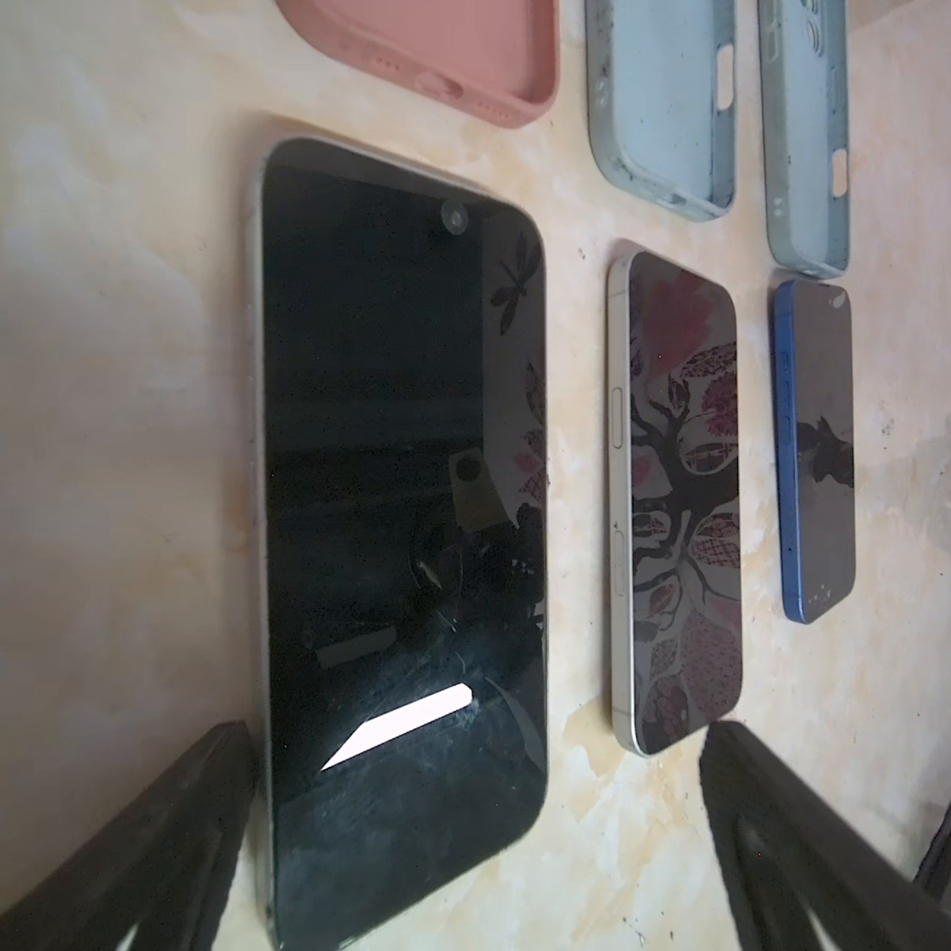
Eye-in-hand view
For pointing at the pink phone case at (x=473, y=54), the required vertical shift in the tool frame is up.
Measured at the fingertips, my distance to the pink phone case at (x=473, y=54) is 14.8 centimeters.
